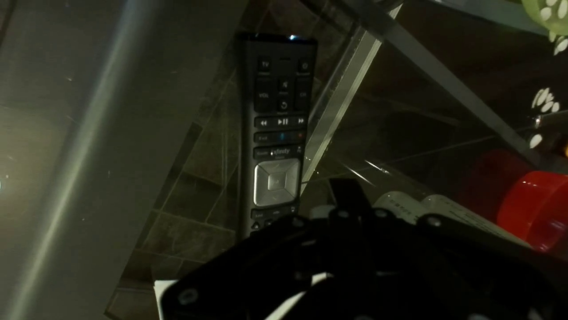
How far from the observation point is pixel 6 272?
206mm

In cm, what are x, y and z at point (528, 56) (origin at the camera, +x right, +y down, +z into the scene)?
(25.7, -11.2, 34.6)

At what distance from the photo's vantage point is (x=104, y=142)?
199 millimetres

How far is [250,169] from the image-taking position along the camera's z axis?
0.214 m

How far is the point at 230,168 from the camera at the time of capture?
0.243 meters

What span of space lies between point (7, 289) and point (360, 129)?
0.930 feet

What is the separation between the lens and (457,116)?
0.346 meters

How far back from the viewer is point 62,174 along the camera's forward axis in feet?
0.646

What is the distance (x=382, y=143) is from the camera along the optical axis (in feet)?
1.030

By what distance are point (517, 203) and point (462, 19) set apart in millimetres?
260

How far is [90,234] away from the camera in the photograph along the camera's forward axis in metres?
0.218

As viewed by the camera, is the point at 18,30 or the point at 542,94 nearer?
the point at 18,30

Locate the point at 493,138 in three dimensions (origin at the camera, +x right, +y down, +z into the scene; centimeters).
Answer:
(24.6, -2.8, 38.7)

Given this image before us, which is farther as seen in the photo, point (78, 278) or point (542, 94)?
point (542, 94)

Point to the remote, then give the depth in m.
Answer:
(276, 133), 0.208 m

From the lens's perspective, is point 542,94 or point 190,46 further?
point 542,94

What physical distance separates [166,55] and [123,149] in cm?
6.4

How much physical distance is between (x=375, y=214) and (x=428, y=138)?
24.7 cm
